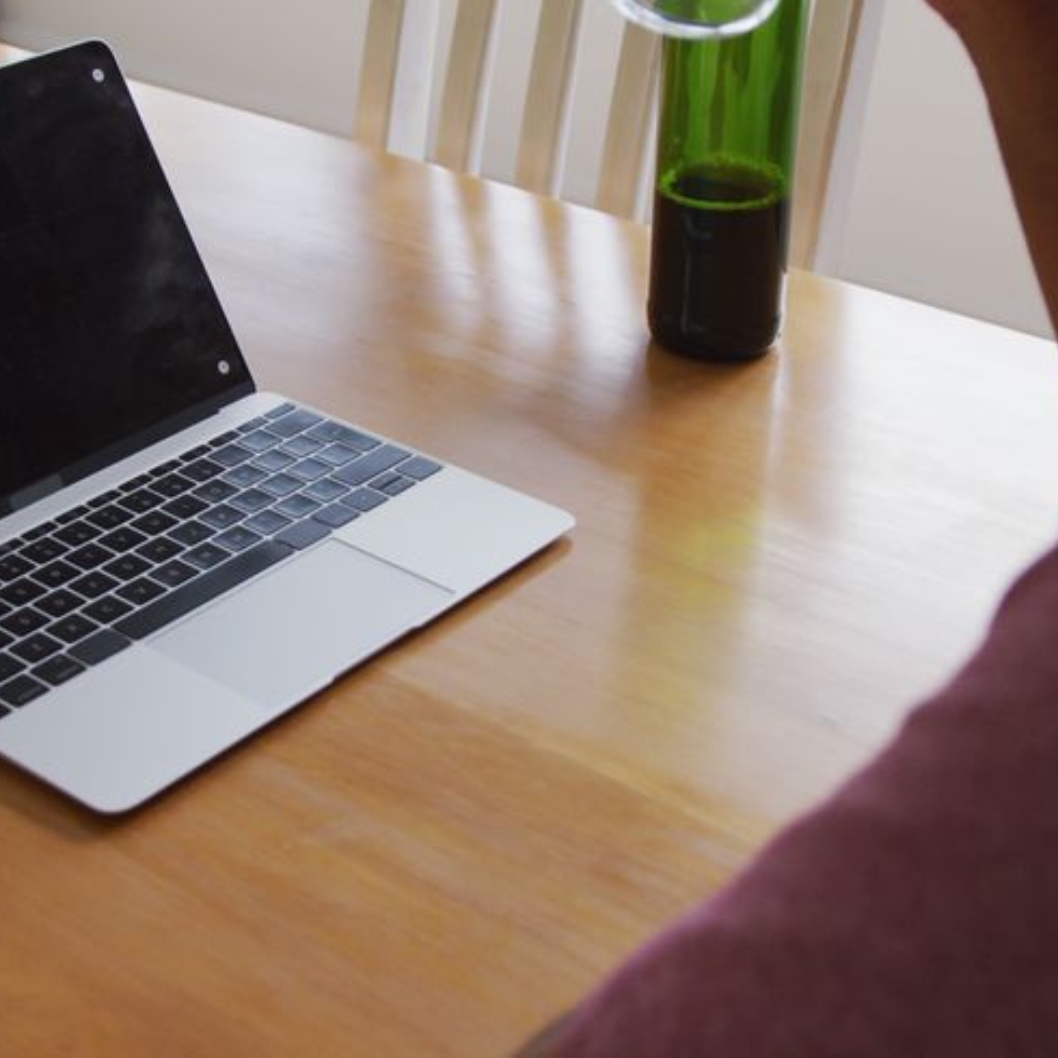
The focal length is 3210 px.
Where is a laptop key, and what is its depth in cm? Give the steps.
Location: (201, 590)
Edge pixels: (121, 631), (286, 547)
Apparent size = sqrt((286 - 121)**2 + (631 - 547)**2) = 185 px
True size ~ 7.3 cm
Depth = focal length * true size / apparent size = 3210 * 7.3 / 185 = 126.7 cm
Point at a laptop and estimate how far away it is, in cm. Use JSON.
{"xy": [35, 435], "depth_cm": 131.0}
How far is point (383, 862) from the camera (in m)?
1.12
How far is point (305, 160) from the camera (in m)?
1.72
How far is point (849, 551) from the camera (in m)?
1.31
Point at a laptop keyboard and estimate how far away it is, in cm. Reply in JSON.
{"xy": [126, 562], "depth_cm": 127.1}
